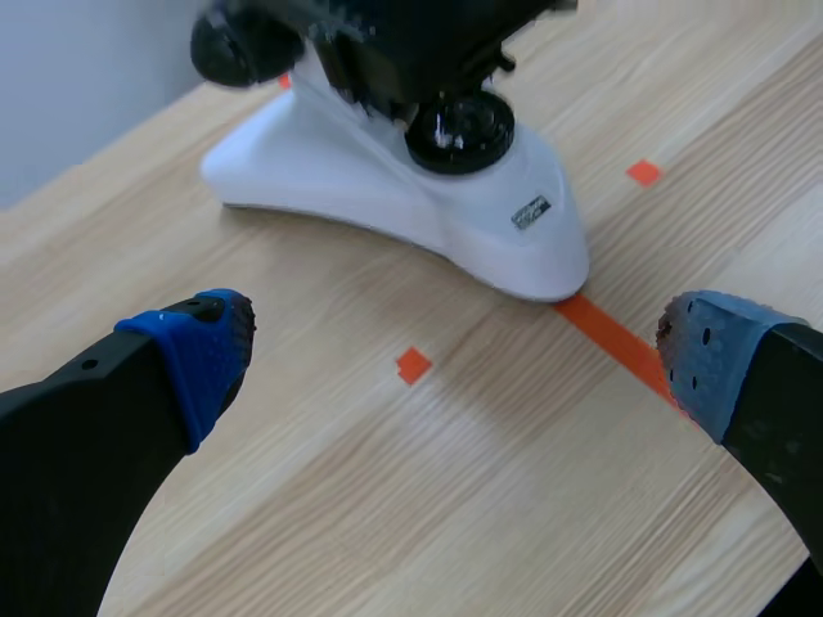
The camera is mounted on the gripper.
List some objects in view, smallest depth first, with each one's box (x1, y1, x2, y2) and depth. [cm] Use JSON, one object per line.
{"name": "orange tape piece", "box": [556, 294, 679, 409], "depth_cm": 29.4}
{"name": "white and black microscope", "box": [192, 0, 589, 302], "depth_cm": 29.5}
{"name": "orange tape piece", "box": [397, 347, 432, 386], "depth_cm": 31.7}
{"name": "orange tape piece", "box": [626, 159, 662, 188], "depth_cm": 35.7}

